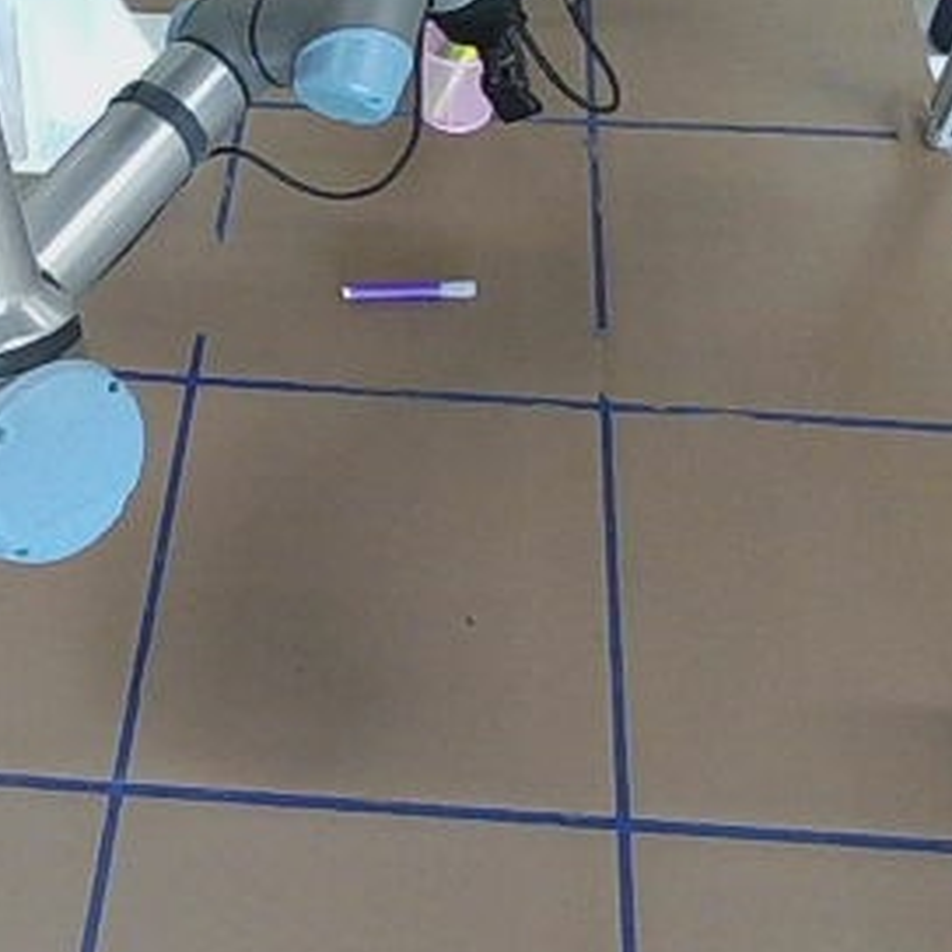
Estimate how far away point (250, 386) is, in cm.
125.8
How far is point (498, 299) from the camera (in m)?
1.316
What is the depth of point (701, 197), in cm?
140.2
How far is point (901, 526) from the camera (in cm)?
116.3
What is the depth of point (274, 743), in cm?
104.8
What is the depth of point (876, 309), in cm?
131.2
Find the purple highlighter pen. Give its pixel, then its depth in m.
(432, 292), 1.316 m
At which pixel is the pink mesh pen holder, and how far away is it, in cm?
(449, 106), 143.5 cm
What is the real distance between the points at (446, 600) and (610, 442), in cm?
23.2
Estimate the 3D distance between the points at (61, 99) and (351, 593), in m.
0.670
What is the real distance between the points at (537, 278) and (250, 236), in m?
0.304
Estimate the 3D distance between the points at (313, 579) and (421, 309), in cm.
32.7
